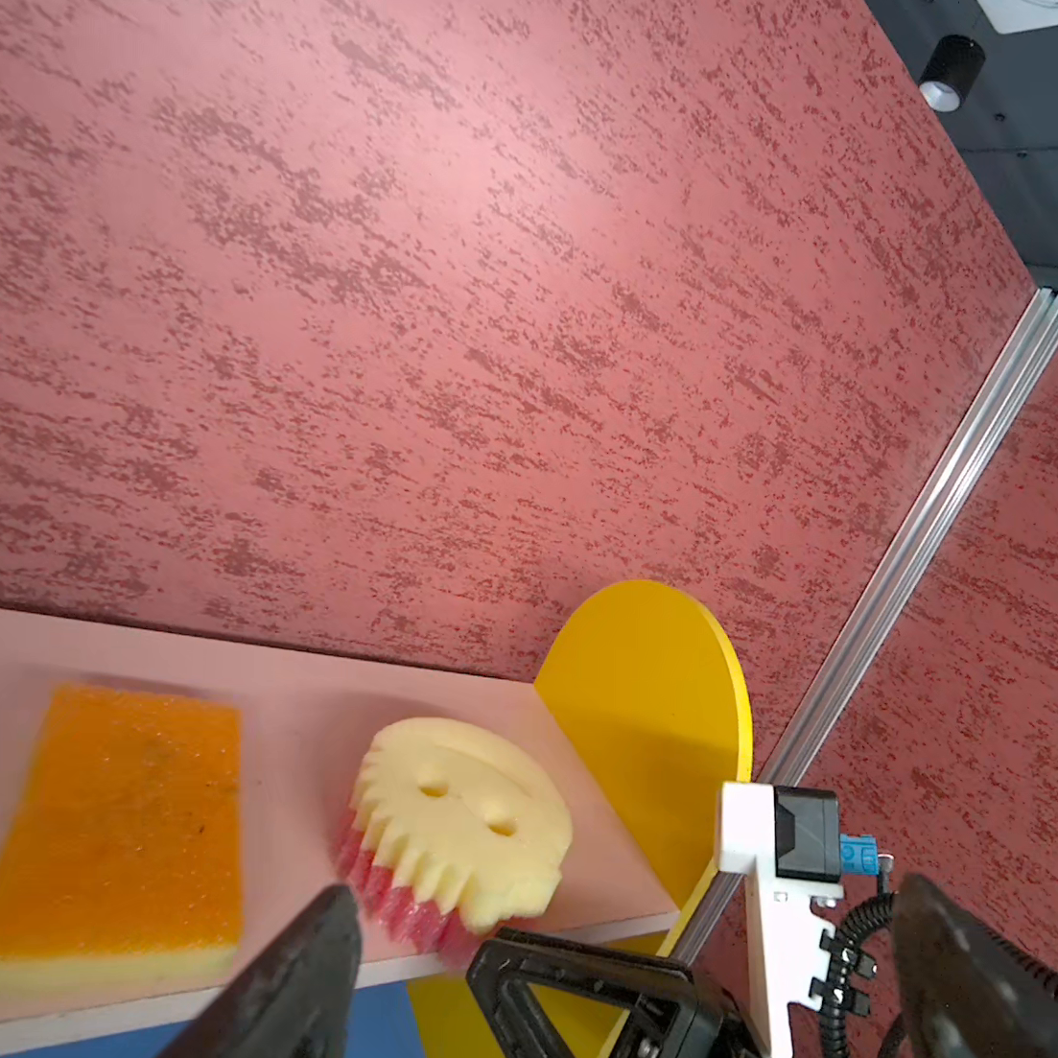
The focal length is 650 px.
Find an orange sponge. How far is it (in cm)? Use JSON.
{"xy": [118, 820], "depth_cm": 22.0}
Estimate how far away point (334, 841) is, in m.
0.285
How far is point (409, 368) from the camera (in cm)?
40.5
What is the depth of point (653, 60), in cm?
39.8
